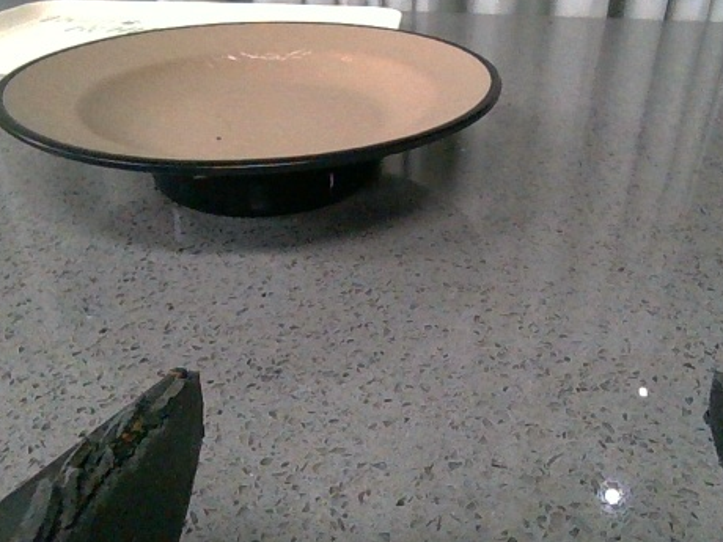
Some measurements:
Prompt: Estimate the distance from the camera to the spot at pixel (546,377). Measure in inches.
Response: 7 inches

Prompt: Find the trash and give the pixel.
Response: not in view

